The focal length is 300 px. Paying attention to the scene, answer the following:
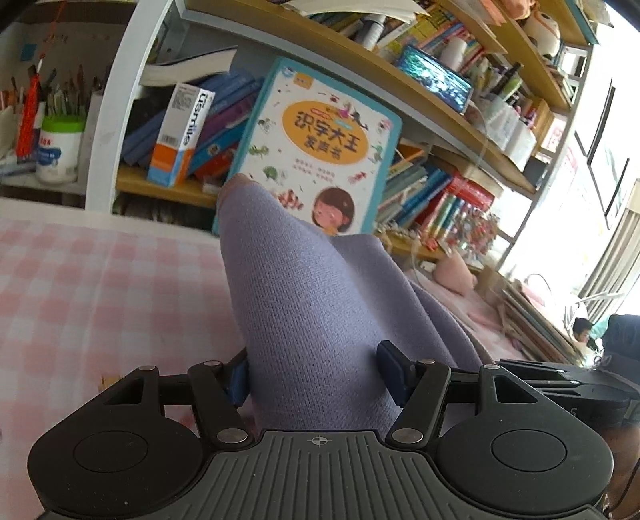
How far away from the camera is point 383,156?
46.9 cm

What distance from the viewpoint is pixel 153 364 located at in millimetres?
192

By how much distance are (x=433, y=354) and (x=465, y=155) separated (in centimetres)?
63.3

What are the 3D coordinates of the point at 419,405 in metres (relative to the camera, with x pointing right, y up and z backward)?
(0.027, -0.035, -0.073)

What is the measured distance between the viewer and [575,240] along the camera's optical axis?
63.36 inches

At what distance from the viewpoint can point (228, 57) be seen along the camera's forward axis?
0.310 metres

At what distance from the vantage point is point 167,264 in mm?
298

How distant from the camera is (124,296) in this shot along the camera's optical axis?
0.230m

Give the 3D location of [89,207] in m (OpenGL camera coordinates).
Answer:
(-0.313, 0.092, -0.307)

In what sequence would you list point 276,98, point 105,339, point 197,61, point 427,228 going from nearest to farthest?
point 105,339 → point 197,61 → point 276,98 → point 427,228

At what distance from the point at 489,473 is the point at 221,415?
0.064 metres

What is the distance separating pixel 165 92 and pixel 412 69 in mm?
405

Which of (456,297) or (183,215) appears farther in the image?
(456,297)

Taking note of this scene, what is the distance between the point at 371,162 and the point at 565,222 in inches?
68.69

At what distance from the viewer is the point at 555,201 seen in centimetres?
123.8

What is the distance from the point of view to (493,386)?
2.99 inches

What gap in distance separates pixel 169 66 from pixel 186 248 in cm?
25.1

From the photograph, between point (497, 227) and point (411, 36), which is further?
point (497, 227)

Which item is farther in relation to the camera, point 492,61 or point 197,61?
point 492,61

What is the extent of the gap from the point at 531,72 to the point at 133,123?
0.857m

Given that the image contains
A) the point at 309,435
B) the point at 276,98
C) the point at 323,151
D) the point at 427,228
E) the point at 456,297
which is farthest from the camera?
the point at 427,228

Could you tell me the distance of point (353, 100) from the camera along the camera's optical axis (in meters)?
0.421

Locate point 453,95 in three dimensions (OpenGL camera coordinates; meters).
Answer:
(0.240, 0.329, -0.433)
